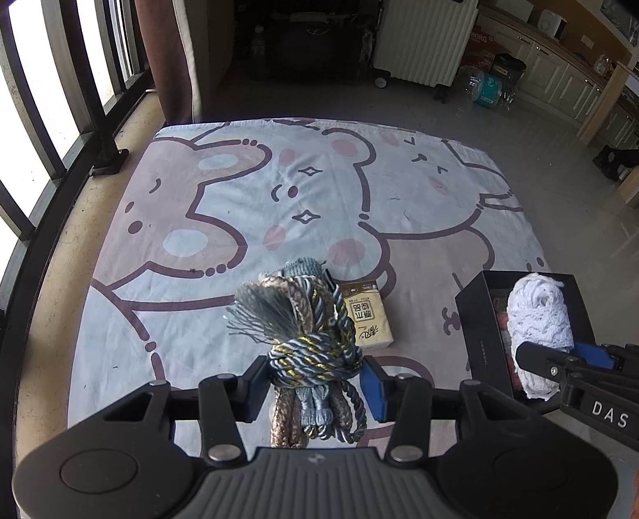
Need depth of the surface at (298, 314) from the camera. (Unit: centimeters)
12.2 centimeters from the camera.
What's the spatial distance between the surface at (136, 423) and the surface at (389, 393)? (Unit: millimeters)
It's about 91 millimeters.
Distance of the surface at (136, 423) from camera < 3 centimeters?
No
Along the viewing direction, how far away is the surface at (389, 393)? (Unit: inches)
3.5 inches or so.
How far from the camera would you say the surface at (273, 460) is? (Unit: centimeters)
It's 4.8 centimeters away.
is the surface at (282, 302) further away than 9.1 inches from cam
No
